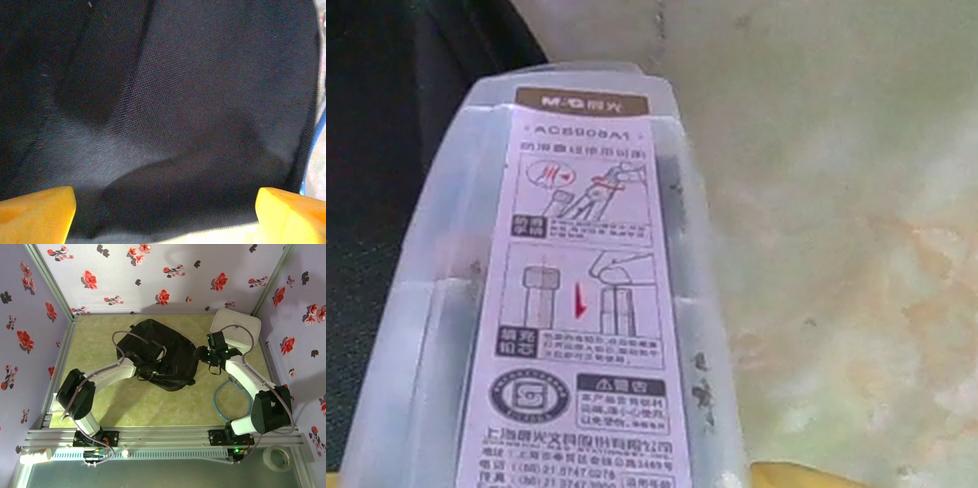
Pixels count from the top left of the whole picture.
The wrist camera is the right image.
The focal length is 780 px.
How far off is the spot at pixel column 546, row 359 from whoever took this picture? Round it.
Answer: 4 in.
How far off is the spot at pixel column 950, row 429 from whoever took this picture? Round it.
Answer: 8 in.
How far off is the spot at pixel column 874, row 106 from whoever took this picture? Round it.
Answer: 8 in.
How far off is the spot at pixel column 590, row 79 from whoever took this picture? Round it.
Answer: 6 in.
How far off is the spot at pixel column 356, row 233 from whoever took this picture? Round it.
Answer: 7 in.
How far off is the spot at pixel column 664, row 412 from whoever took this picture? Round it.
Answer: 3 in.
